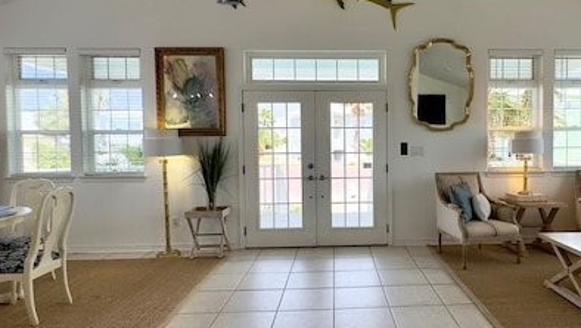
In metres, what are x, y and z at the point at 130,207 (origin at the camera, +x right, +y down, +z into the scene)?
(-1.88, 0.52, 5.12)

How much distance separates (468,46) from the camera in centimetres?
452

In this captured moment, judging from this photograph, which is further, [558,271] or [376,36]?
[376,36]

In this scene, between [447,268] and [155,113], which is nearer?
[447,268]

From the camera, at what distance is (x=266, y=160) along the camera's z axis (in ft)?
16.0

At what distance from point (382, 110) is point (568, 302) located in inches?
110

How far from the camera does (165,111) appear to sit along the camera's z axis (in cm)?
497

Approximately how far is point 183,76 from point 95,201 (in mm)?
1861

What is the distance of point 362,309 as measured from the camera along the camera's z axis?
299cm

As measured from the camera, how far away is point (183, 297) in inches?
139

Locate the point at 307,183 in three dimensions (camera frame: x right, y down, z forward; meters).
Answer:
(0.24, 0.24, 4.82)

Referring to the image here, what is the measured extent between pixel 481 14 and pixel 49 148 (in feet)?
18.3

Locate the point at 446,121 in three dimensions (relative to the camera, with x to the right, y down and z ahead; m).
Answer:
(1.97, -0.53, 4.59)

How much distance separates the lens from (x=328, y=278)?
373 centimetres

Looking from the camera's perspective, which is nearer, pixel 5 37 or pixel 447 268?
pixel 447 268

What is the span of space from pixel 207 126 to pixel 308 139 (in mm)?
1233

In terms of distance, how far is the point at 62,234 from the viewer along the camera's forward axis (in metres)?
3.59

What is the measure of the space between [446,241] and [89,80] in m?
4.83

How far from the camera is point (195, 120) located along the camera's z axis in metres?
4.93

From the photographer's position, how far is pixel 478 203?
13.0ft

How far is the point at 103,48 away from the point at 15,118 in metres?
1.37
